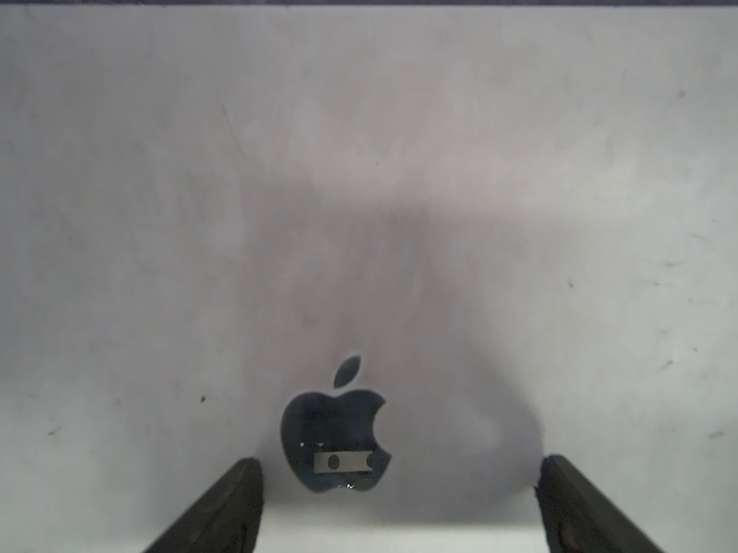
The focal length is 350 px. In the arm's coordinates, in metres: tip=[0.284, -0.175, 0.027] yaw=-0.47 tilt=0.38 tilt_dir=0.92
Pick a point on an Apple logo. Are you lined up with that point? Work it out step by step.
Apple logo: pixel (335, 455)
Going straight down, the gripper lands at: (391, 467)
Offset right in the image ≈ -0.015 m
Offset up in the image ≈ 0.003 m
Image right, in the arm's axes = (cos(yaw), sin(yaw)) = (cos(-0.47), sin(-0.47)) = (0.892, -0.453)
Image up, in the arm's axes = (-sin(yaw), cos(yaw)) = (0.453, 0.892)
Move = offset right · image right + offset up · image up = -0.015 · (0.892, -0.453) + 0.003 · (0.453, 0.892) = (-0.012, 0.009) m
Goal = tip + move = (0.284, -0.175) + (-0.012, 0.009) = (0.272, -0.166) m
Length of the move = √((-0.012)² + 0.009²) = 0.015 m
Lined up (within 0.02 m)? 0.015 < 0.02, so yes
